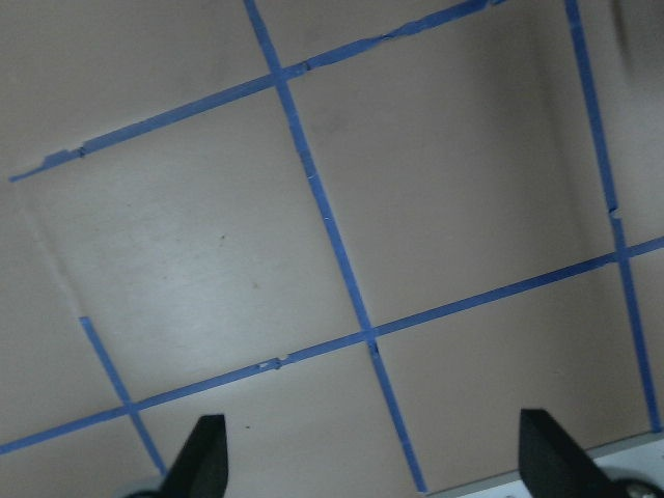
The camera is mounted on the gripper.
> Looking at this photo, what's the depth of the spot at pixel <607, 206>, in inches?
Roughly 15.9 inches.
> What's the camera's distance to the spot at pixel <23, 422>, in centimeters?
48.6 centimeters, roughly.
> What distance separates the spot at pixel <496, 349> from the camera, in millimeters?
The spot at pixel <496, 349> sits about 473 millimeters away.
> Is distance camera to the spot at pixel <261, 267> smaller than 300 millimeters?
no
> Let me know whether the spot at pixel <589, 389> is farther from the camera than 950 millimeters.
no
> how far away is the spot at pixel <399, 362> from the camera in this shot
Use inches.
I'd estimate 19.7 inches.
